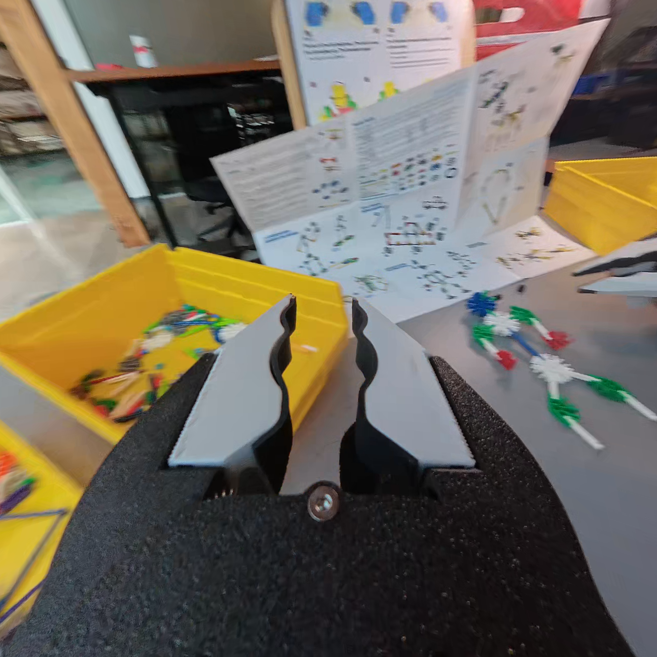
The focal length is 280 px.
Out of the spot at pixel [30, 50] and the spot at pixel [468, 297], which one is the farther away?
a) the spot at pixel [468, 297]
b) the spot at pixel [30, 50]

b

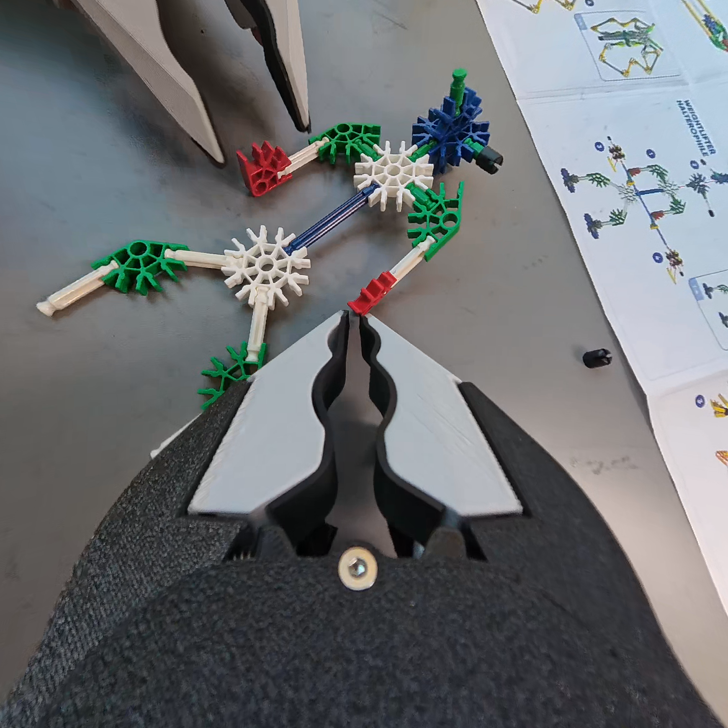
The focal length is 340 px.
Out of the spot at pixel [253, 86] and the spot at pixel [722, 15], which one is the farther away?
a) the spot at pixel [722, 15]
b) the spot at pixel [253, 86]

a

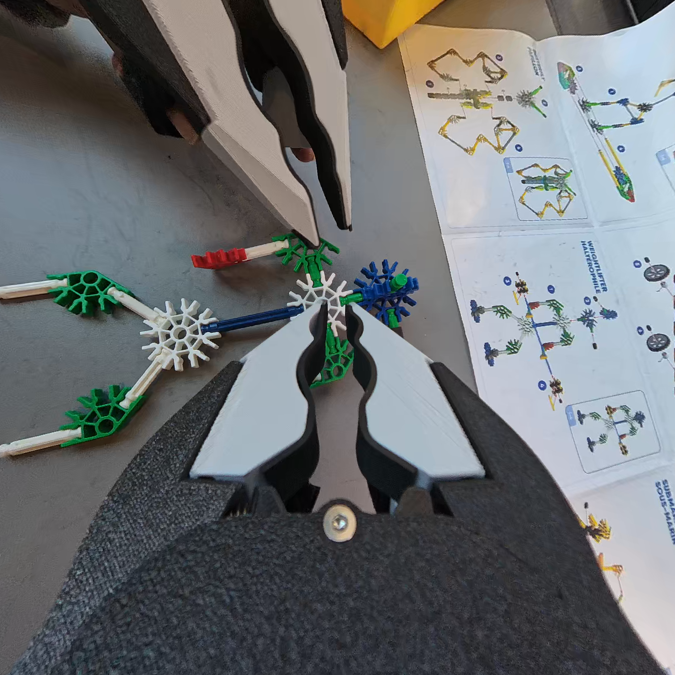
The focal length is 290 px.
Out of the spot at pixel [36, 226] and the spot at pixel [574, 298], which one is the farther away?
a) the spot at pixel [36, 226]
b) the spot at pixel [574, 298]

b

